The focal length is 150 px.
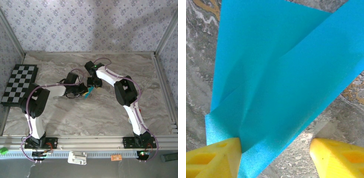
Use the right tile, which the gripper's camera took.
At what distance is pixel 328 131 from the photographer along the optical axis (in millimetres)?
86

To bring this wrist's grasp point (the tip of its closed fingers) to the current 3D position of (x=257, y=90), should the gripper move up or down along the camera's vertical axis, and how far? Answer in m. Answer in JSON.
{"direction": "up", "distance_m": 0.035}

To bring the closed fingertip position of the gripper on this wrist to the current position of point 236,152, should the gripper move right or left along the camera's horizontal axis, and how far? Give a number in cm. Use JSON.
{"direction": "left", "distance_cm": 2.5}

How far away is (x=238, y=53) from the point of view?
0.075m

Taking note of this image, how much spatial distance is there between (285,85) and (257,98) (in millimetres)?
17

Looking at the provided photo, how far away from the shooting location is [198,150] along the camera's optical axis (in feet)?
0.242

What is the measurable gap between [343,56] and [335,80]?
0.041 ft

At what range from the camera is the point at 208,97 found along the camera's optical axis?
0.282ft

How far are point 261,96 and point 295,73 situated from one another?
0.89 inches

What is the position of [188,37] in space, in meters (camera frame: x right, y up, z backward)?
(-0.045, 0.027, -0.076)

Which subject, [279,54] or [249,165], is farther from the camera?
[249,165]

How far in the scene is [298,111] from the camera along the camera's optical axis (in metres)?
0.080

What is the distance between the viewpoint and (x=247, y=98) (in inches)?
3.24

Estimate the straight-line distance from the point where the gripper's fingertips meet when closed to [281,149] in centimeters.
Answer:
0.5

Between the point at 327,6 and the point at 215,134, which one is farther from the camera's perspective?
the point at 215,134

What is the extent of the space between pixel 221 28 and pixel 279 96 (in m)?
0.046

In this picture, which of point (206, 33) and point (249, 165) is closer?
point (206, 33)

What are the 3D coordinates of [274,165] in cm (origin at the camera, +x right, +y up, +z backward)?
(0.0, -5.2, -9.8)

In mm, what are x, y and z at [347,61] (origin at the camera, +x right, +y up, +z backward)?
(35, 13, -69)

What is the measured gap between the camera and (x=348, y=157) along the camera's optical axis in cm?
7.1

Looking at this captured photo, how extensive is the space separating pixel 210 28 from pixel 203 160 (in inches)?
2.63

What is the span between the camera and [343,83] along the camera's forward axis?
7.4 centimetres

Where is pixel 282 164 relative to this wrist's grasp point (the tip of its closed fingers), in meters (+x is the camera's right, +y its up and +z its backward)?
(0.002, -0.015, -0.004)

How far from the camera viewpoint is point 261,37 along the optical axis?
0.235 ft

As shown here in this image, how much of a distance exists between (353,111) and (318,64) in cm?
3.4
